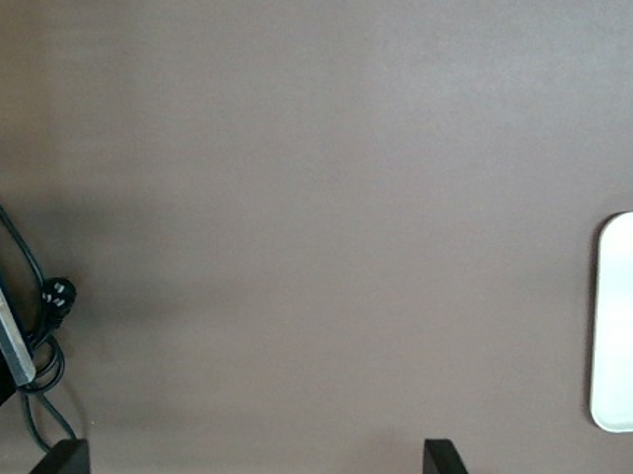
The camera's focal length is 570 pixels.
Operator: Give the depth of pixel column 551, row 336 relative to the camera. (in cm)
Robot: It's 62.6 cm away.
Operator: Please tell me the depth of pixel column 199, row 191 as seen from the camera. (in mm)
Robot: Its depth is about 585 mm.
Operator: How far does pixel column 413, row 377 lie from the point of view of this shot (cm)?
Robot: Its depth is about 63.4 cm.
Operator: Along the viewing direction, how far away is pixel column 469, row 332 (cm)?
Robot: About 62.3 cm from the camera.
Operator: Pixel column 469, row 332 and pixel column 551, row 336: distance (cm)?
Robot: Estimated: 9.2 cm.
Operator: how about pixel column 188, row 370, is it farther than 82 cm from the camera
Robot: No.
